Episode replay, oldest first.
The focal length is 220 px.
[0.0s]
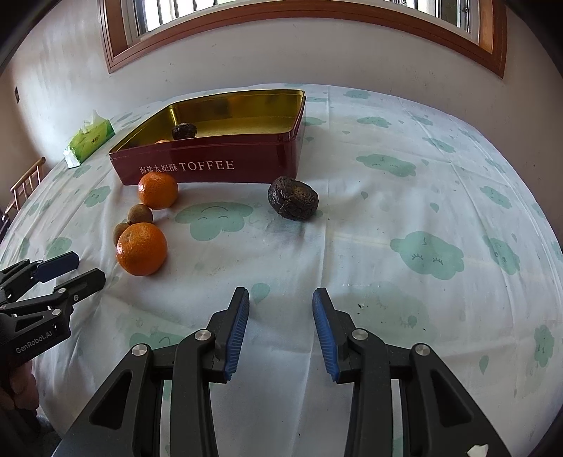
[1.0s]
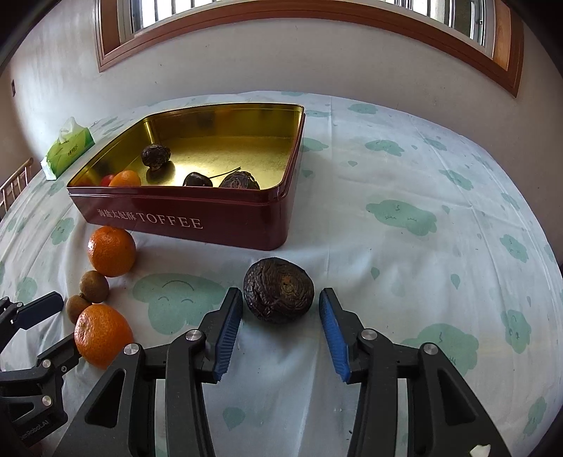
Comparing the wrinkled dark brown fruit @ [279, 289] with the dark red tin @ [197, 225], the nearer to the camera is the wrinkled dark brown fruit.
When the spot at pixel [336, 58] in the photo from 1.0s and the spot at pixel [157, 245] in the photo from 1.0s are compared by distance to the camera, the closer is the spot at pixel [157, 245] in the photo from 1.0s.
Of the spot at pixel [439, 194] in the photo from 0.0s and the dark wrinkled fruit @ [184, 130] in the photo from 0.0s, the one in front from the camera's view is the spot at pixel [439, 194] in the photo from 0.0s.
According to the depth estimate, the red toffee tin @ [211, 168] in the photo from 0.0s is 20cm from the camera.
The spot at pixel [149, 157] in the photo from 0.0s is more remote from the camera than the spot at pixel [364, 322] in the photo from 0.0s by 7cm.
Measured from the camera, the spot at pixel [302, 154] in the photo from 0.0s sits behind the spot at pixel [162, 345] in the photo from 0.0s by 12cm.
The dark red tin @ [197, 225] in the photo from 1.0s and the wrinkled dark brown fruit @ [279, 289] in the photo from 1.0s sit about 7cm from each other.
